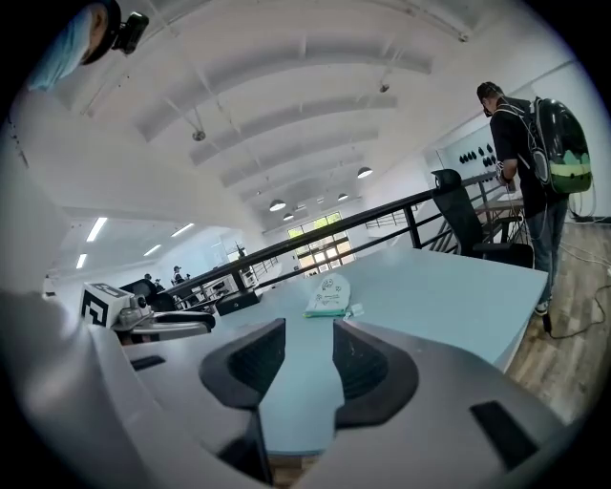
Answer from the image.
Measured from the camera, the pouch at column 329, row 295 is 0.48 meters away.
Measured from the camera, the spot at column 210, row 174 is 3.75 meters away.
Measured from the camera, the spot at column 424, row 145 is 2.98 meters away.
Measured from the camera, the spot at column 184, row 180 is 3.11 meters away.
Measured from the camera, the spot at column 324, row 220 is 7.90 meters away.
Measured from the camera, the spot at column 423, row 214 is 2.56 meters away.
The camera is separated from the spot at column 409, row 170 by 4.23 meters.
